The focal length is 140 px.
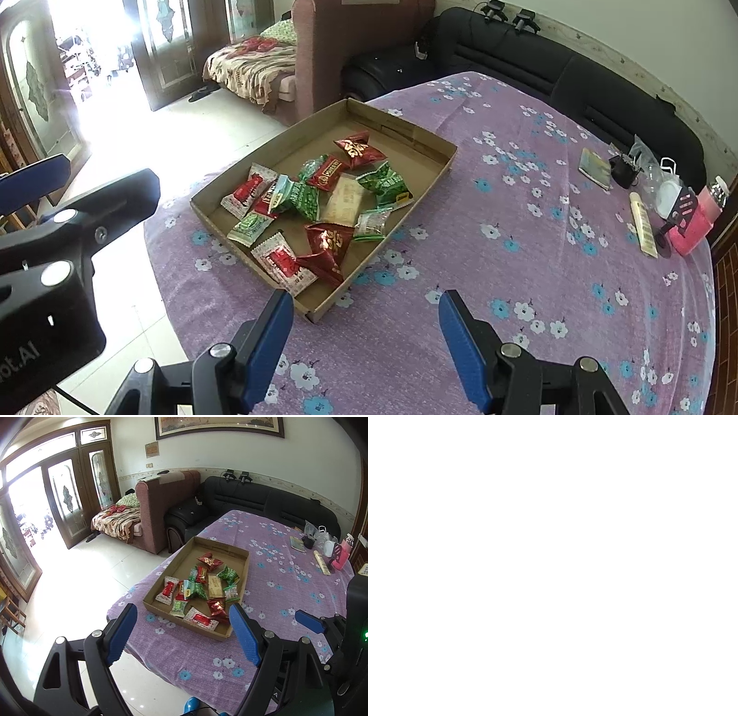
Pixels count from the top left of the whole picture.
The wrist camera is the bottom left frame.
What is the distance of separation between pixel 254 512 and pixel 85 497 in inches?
113.41

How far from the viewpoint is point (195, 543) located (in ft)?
1.611

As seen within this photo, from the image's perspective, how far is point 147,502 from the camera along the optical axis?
1.218 m

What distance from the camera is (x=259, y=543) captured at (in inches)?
20.31

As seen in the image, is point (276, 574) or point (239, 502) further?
point (239, 502)

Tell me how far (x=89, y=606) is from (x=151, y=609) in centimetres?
125.9

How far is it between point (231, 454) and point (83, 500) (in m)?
2.656

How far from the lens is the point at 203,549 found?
481 mm

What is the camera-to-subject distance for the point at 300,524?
1.060m

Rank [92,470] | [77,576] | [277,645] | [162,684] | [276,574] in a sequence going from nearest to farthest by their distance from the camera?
[277,645]
[276,574]
[162,684]
[77,576]
[92,470]

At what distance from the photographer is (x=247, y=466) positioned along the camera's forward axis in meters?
1.245

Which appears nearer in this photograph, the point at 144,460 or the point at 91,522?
the point at 144,460

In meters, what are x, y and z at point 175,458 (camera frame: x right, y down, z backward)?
(-0.110, -1.657, -1.666)

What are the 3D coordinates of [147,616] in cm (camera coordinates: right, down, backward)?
(-8.2, 11.2, -30.8)

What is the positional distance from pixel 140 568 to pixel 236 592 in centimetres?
135.8

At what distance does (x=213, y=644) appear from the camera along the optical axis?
25.7 centimetres

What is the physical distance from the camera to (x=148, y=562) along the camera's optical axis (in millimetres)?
1610
